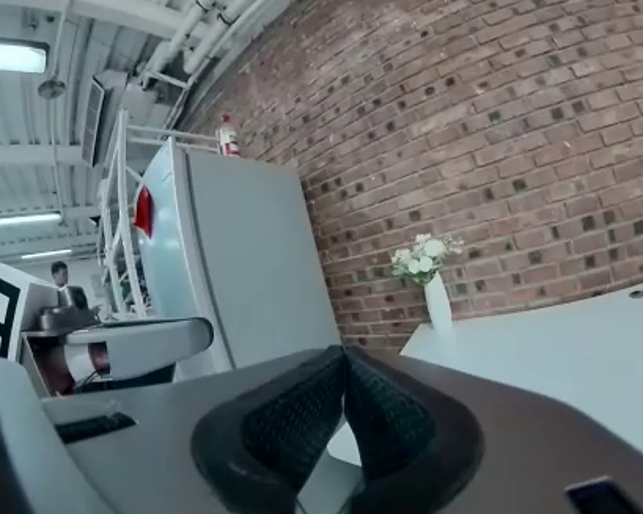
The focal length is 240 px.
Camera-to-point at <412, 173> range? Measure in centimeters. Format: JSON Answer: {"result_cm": 77.6}
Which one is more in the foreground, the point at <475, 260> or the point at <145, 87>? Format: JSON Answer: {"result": "point at <475, 260>"}
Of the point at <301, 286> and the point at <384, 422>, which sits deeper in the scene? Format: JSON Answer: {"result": "point at <301, 286>"}
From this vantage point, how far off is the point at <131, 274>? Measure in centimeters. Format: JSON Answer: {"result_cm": 88.3}
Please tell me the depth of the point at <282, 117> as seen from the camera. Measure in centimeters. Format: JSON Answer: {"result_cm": 110.4}
